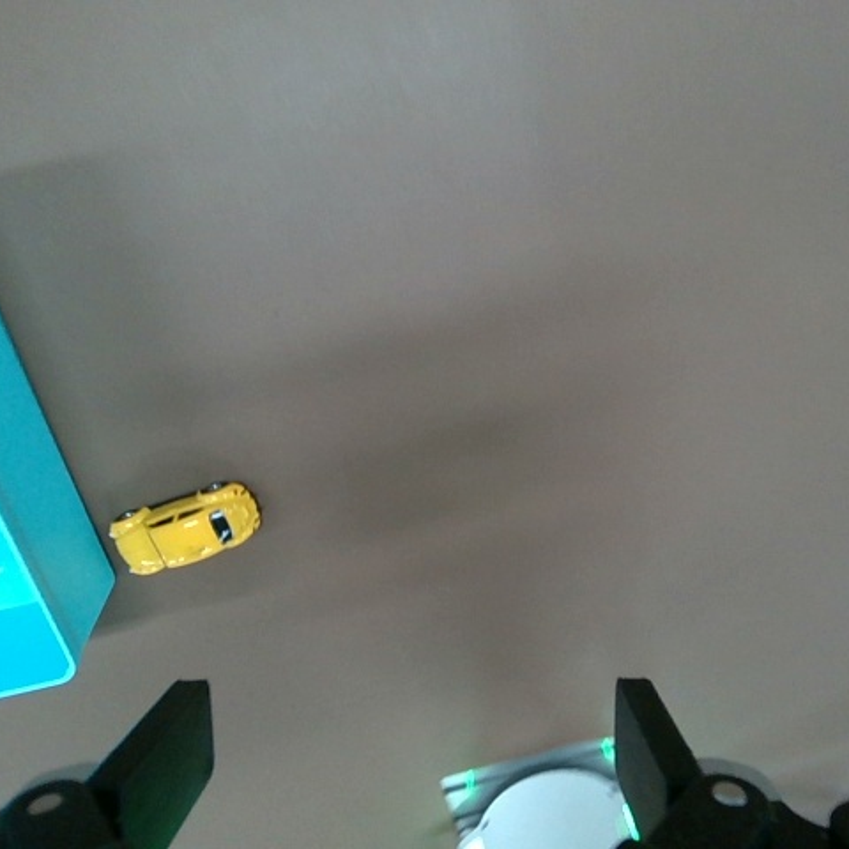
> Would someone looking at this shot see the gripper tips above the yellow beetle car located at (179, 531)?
No.
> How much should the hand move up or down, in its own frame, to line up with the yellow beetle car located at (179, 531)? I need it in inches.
1.4 inches down.
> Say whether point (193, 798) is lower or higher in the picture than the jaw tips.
Lower.
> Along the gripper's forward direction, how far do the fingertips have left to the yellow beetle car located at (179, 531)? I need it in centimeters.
31.6 centimeters.
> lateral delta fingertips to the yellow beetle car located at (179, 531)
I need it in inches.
7.4 inches to the left.
